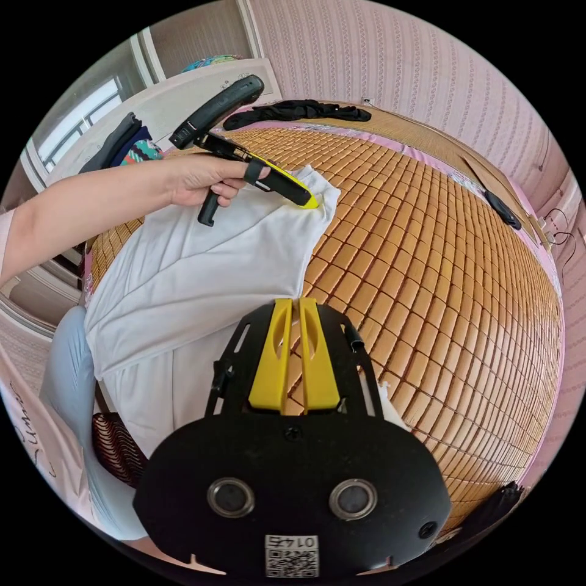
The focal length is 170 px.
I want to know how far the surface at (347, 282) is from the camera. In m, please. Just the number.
0.216
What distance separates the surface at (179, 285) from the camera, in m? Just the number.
0.235
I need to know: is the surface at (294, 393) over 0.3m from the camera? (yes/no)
No
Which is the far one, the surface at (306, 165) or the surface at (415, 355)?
surface at (306, 165)
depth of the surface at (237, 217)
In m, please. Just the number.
0.280
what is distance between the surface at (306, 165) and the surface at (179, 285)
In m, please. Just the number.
0.373
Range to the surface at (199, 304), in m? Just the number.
0.219
